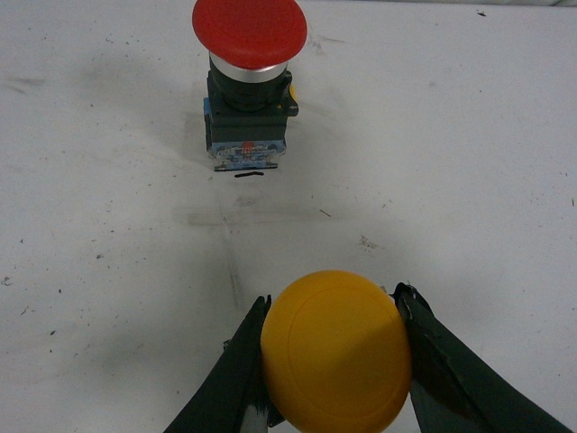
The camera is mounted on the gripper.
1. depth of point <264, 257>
Somewhere near 16.6 centimeters.
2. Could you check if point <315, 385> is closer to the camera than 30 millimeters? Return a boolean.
false
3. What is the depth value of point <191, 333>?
The camera is 14.9 centimeters from point <191, 333>.
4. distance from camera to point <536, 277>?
18.6 centimeters.
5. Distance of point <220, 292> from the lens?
That's 15.7 centimeters.
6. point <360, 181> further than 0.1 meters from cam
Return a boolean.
true
